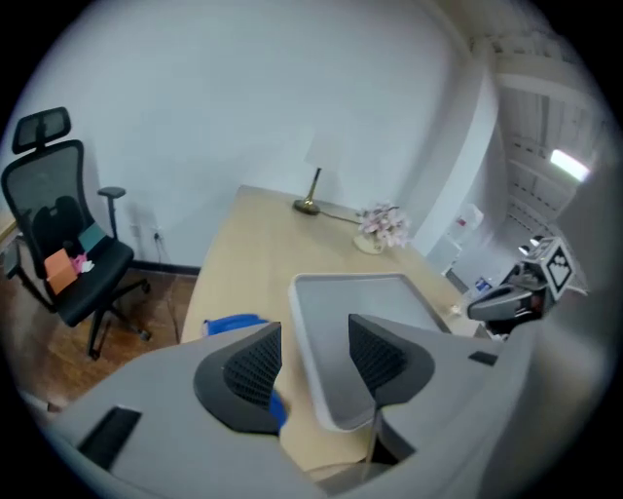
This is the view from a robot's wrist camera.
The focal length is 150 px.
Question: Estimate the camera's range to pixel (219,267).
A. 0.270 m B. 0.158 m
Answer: A

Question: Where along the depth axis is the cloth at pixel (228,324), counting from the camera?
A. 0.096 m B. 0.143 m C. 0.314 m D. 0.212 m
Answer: B

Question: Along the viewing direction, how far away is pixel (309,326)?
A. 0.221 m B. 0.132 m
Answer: A

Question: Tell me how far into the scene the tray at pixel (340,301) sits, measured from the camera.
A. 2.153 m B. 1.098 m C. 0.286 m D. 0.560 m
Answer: C

